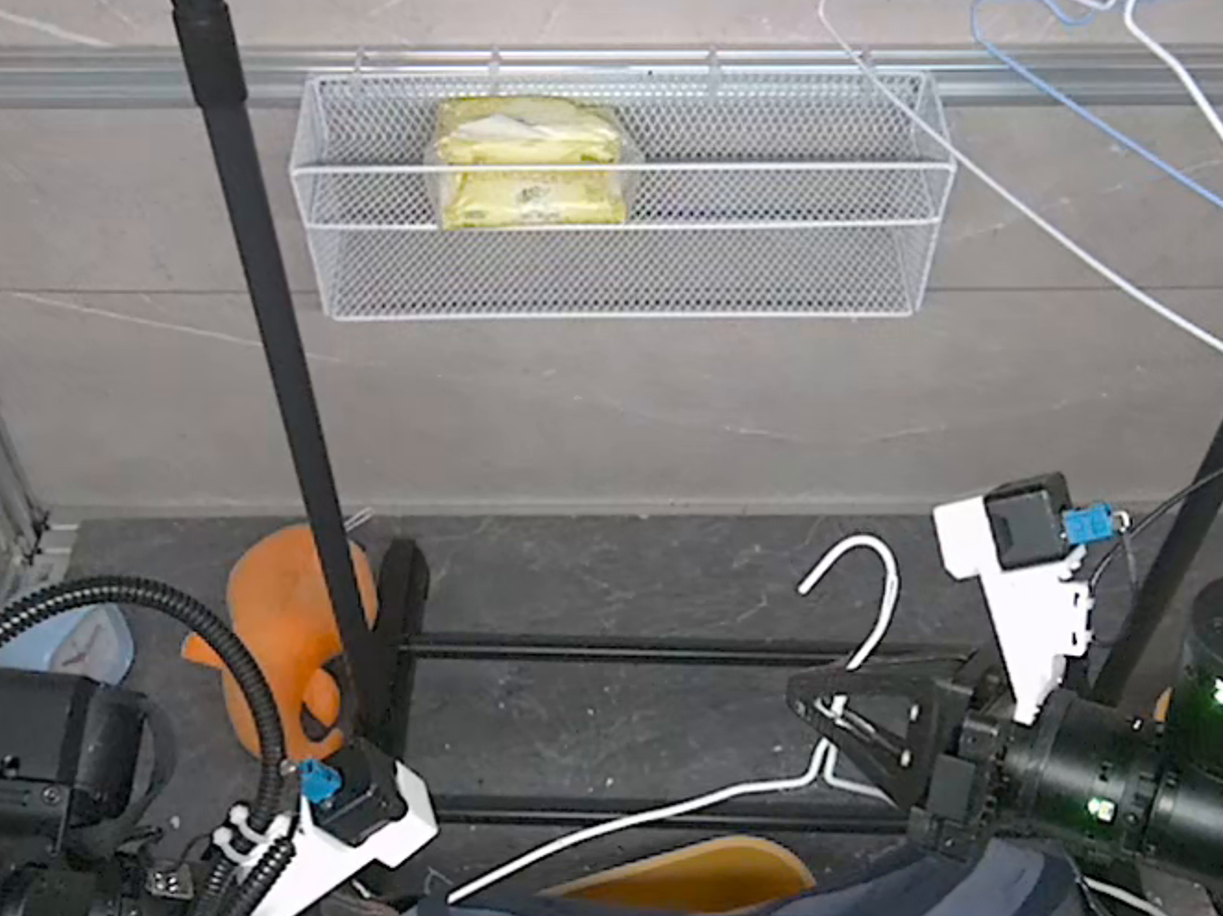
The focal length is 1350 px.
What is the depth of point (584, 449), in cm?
119.7
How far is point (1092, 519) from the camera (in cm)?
51.2
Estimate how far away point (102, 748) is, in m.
0.536
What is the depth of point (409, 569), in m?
1.156
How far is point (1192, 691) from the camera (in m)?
0.465
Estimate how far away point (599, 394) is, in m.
1.177
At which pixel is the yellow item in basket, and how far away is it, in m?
(507, 163), 0.887 m
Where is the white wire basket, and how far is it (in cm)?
(494, 192), 87.9 cm
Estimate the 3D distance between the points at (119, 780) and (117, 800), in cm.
0.8
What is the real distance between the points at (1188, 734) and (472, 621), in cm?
75.9
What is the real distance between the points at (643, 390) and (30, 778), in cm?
75.2
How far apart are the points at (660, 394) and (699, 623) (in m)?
0.204
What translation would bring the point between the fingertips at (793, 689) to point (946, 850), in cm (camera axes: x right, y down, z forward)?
5.0, 6.0, -7.1
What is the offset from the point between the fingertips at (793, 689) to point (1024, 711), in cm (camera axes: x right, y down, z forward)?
8.2, 0.6, -6.7
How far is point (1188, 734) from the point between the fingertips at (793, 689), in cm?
17.3
